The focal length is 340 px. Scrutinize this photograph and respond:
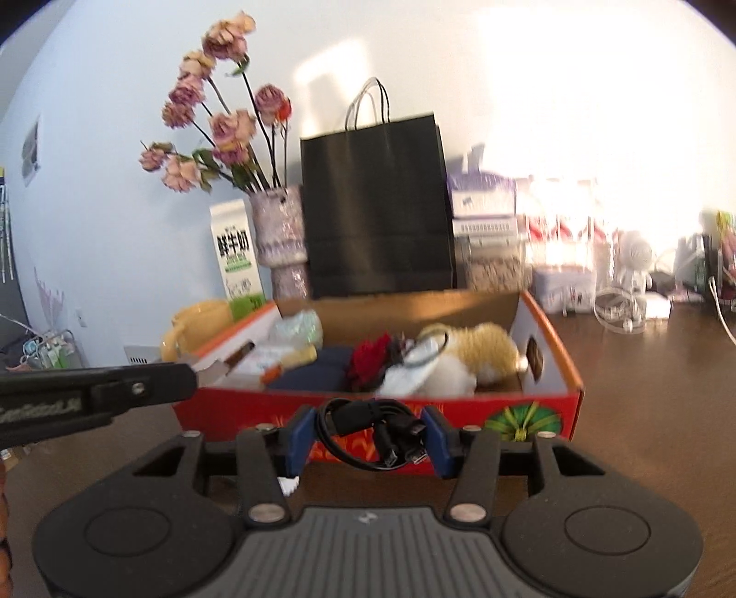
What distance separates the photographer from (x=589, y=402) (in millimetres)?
267

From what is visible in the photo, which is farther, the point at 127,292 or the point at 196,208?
the point at 127,292

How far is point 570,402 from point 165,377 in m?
0.232

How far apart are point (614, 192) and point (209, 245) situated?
94.0 cm

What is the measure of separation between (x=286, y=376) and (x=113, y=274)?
1.131 m

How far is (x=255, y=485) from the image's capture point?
64 mm

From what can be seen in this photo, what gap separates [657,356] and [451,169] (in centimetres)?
47.1

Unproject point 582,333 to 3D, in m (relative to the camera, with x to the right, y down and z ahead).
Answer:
(0.288, 0.002, 0.400)

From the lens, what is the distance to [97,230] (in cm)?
94.0

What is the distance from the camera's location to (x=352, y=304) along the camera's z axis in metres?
0.426

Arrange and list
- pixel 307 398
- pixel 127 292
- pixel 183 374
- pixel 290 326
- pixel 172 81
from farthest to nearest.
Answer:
pixel 127 292 → pixel 172 81 → pixel 290 326 → pixel 307 398 → pixel 183 374

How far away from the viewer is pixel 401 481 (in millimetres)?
222

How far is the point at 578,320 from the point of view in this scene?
44.0cm

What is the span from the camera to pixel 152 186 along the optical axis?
2.608 feet

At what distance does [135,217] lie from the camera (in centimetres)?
85.7

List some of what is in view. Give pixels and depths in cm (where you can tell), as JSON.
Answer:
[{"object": "coiled black cable", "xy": [373, 428]}, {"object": "red box", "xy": [548, 405], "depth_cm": 17.9}]

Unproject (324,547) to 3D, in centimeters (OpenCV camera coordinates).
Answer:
(-0.7, 3.5, 4.7)

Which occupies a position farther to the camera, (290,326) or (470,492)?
(290,326)
